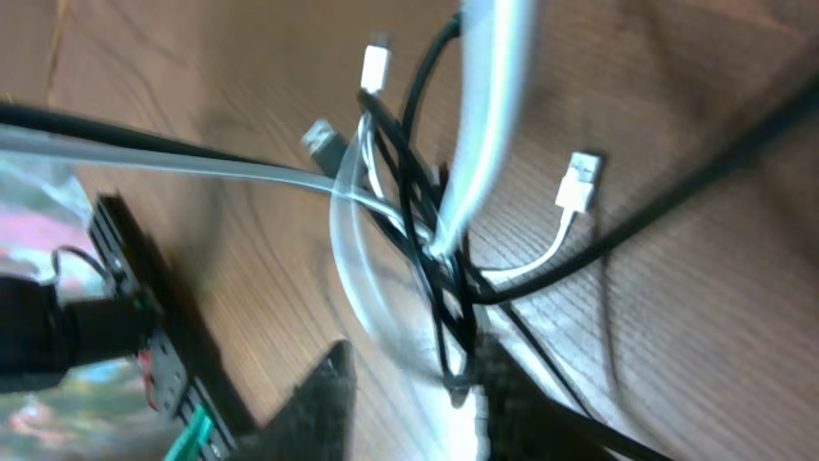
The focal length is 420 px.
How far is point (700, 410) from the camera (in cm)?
16.4
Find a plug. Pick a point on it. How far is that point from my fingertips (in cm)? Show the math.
Where the fingertips would meet: at (404, 381), depth ≈ 9.5 cm
Plug: at (579, 185), depth ≈ 19.2 cm
Forward = object depth − fingertip depth = 19.2 − 9.5 = 9.7 cm
Right of the fingertips ≈ 8.1 cm
Down from the fingertips ≈ -5.5 cm
Straight-line distance = √(forward² + right² + down²) = √(9.7² + 8.1² + (-5.5)²) = 13.8 cm
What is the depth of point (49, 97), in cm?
72.1
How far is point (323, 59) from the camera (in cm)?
29.9
